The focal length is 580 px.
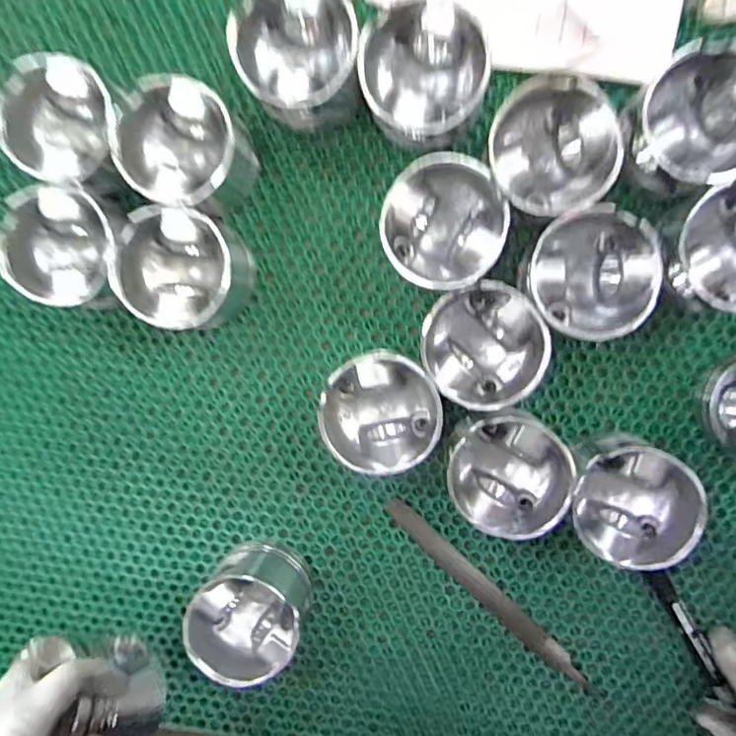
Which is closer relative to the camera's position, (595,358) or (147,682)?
(147,682)

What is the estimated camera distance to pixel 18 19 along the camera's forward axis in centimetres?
48.5

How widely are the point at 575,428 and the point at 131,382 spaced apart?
1.234ft

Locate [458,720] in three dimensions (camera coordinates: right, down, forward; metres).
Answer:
(0.077, 0.301, 0.495)

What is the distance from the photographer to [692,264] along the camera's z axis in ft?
1.279

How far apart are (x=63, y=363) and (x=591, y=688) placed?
52.3cm

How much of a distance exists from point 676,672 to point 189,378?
0.471 metres

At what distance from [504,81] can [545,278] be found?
0.171 meters

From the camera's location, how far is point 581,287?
1.439 feet

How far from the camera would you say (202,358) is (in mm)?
496

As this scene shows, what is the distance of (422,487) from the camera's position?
48.7 cm

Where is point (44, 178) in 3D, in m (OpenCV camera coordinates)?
(-0.235, -0.138, 0.422)

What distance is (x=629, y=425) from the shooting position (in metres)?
0.468

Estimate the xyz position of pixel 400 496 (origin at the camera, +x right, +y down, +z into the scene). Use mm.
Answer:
(27, 108, 487)

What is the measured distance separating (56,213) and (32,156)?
0.170ft

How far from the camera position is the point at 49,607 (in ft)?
1.699

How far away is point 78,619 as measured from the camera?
1.694 feet

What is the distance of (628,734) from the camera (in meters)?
0.484

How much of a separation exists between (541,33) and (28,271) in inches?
17.04

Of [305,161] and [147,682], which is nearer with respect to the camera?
[147,682]

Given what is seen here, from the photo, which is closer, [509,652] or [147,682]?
[147,682]
